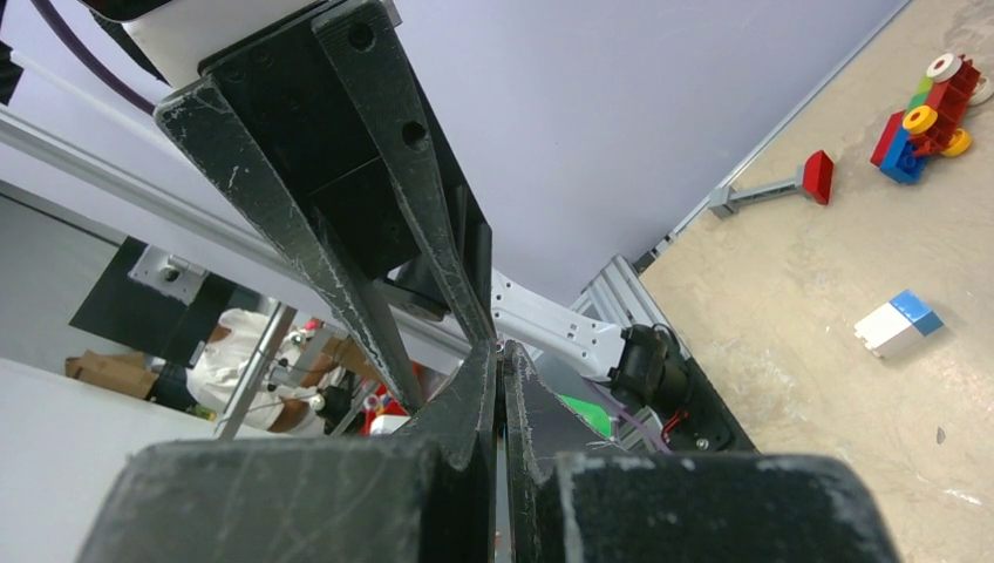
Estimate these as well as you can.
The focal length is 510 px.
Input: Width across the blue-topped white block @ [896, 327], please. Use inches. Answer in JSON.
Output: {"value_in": 1.7}
